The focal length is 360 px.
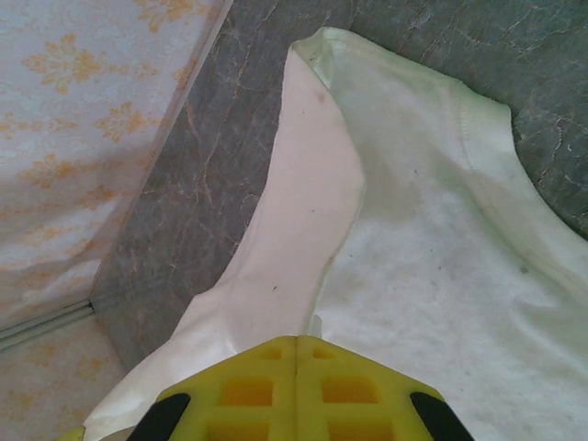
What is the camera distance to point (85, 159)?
15.46 inches

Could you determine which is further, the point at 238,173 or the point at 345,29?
the point at 238,173

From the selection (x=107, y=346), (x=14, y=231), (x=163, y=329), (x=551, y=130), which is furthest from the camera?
(x=107, y=346)

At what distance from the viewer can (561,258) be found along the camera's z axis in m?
0.181

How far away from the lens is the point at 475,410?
0.229m

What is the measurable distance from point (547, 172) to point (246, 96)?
22.1cm

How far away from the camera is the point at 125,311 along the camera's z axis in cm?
60.2

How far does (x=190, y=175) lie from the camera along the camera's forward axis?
0.380m

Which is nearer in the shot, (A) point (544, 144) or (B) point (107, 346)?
(A) point (544, 144)

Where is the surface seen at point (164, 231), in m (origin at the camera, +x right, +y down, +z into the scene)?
(-0.165, 0.018, 0.446)

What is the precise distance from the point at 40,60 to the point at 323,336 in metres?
0.312

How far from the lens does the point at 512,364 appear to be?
0.209 metres

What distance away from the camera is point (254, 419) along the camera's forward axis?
0.059m

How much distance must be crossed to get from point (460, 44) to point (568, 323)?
0.157m

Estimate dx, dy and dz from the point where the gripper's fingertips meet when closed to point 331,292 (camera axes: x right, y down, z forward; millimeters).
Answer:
(26, 24, 192)

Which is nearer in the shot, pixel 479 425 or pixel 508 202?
pixel 508 202

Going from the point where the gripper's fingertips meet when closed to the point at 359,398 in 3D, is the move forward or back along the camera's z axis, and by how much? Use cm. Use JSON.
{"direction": "back", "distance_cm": 2.0}

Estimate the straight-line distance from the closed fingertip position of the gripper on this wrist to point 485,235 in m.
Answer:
0.155

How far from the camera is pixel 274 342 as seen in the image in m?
0.085

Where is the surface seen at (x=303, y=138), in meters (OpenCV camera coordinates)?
(0.003, -0.040, 0.183)

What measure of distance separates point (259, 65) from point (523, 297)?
240 mm

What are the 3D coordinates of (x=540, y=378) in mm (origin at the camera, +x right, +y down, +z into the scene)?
(137, 91, 200)

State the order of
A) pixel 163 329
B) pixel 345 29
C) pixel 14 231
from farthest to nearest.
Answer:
pixel 163 329 > pixel 14 231 > pixel 345 29

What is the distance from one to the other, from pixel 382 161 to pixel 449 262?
0.076m

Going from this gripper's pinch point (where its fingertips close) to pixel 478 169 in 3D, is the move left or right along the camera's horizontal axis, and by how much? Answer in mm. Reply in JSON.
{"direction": "right", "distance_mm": 98}

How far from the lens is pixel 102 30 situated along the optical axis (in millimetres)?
277

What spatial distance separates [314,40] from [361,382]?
20.8cm
